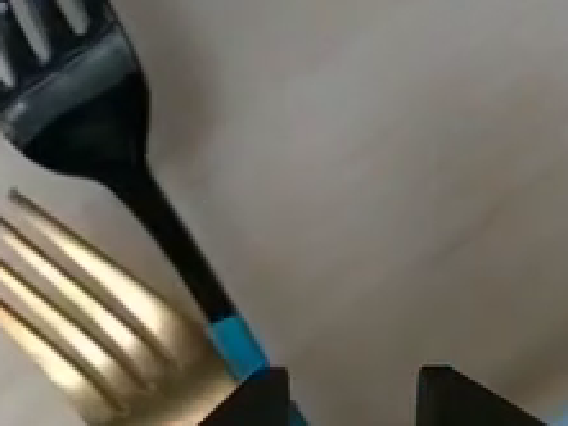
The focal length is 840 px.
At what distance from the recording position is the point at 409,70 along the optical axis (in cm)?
11.6

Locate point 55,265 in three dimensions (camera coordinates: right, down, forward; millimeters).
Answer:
(-34, 8, 123)

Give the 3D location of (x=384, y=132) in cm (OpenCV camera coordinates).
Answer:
(1.4, -1.1, 11.6)

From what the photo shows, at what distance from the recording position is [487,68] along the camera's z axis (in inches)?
4.47

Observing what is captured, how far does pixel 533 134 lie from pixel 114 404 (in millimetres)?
70

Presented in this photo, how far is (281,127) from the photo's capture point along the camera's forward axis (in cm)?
11.9

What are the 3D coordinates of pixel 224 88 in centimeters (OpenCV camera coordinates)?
(-0.9, -1.8, 12.0)

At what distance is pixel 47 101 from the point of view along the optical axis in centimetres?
11.6

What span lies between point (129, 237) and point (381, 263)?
0.037 meters

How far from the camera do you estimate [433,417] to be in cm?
9.3

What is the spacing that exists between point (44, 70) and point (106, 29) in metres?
0.010

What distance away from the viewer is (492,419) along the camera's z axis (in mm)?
86

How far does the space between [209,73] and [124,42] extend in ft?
0.042

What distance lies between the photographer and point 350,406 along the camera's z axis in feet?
0.390

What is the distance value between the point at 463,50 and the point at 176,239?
48 mm

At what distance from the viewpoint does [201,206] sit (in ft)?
0.399

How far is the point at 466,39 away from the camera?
0.114 meters
